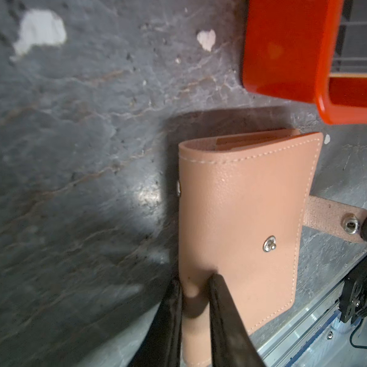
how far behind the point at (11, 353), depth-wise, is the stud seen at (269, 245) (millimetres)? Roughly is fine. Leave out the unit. 29
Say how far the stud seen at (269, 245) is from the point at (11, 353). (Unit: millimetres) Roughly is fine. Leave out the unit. 107
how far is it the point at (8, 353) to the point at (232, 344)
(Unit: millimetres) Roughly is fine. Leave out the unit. 72
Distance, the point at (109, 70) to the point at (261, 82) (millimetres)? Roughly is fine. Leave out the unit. 53
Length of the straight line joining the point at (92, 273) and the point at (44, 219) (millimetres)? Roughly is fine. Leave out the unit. 26
